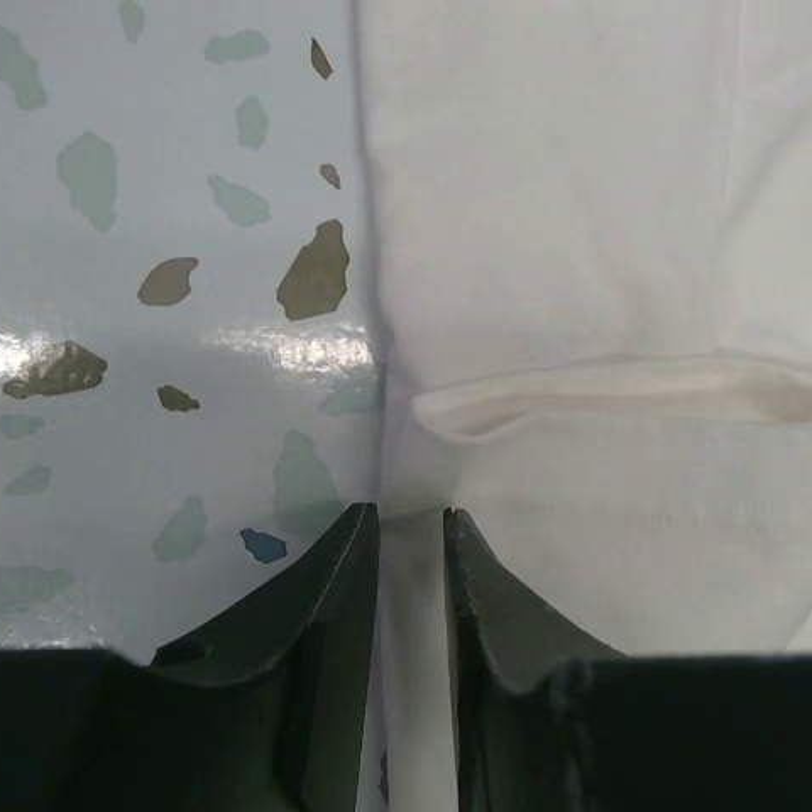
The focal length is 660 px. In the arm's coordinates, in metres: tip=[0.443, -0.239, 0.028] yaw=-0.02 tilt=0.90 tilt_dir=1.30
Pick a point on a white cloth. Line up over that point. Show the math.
White cloth: at (677, 224)
Spot straight below the gripper: (397, 513)
Gap right in the image ≈ 0.078 m
Gap up in the image ≈ 0.078 m
Image right, in the arm's axes = (cos(yaw), sin(yaw)) = (cos(-0.02), sin(-0.02)) = (1.000, -0.020)
Image up, in the arm's axes = (-sin(yaw), cos(yaw)) = (0.020, 1.000)
Move = gap right * image right + gap up * image up = 0.078 * (1.000, -0.020) + 0.078 * (0.020, 1.000) = (0.080, 0.076) m
Target = tip + move = (0.443, -0.239) + (0.080, 0.076) = (0.523, -0.163) m
Length of the move = sqrt(0.080^2 + 0.076^2) = 0.110 m
Already lined up (within 0.02 m)? 0.110 >= 0.02, so no
